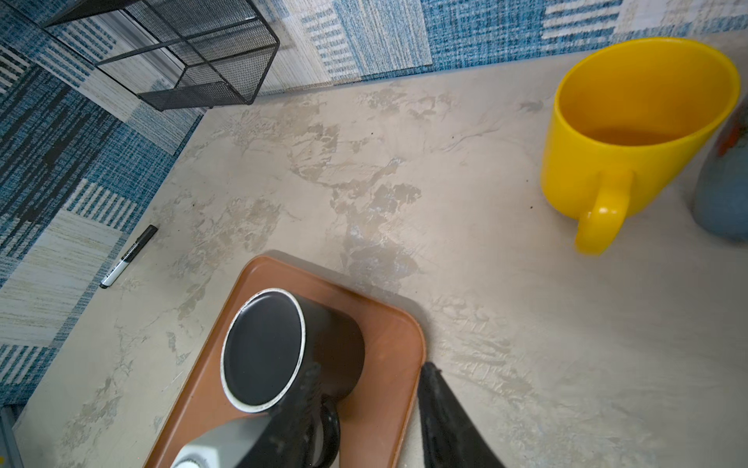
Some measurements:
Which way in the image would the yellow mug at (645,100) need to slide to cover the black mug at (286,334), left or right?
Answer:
left
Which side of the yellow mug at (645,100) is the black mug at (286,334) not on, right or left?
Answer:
right
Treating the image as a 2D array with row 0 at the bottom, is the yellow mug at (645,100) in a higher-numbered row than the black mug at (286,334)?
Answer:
yes
